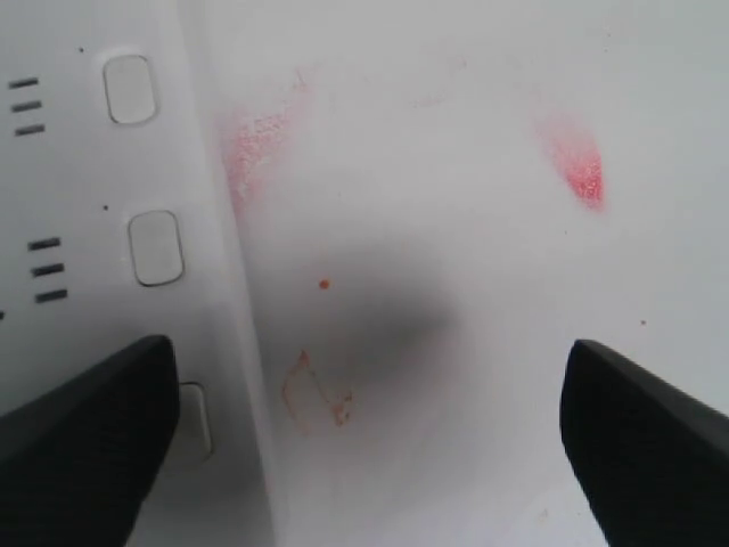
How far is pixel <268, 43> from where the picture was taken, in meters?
0.178m
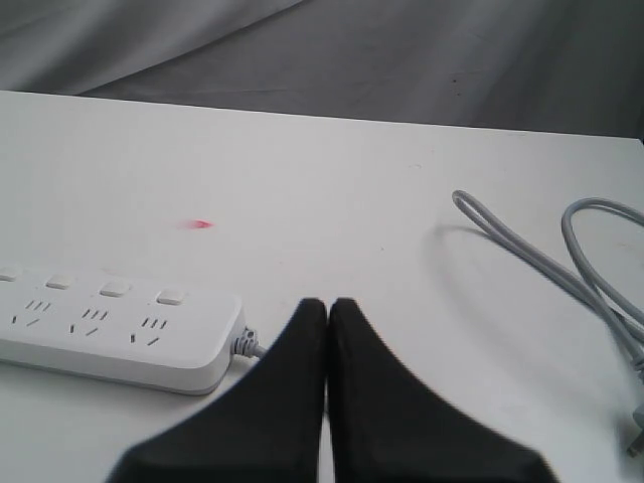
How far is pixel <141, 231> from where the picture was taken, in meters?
0.463m
